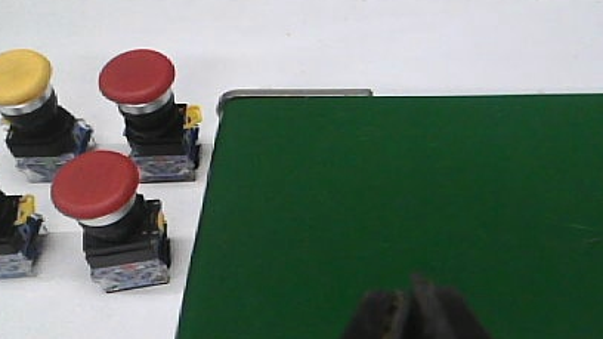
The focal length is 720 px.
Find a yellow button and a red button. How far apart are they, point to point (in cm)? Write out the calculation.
Yellow button: at (14, 77), depth ≈ 37.0 cm
Red button: at (139, 76), depth ≈ 37.2 cm
Offset in the image plane ≈ 6.3 cm
Depth offset = 37.2 - 37.0 = 0.2 cm
Distance = √(offset in the image plane² + depth offset²) = √(6.3² + 0.2²) = 6.3 cm
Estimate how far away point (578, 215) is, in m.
0.327
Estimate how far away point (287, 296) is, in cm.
30.1
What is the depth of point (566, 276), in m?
0.307
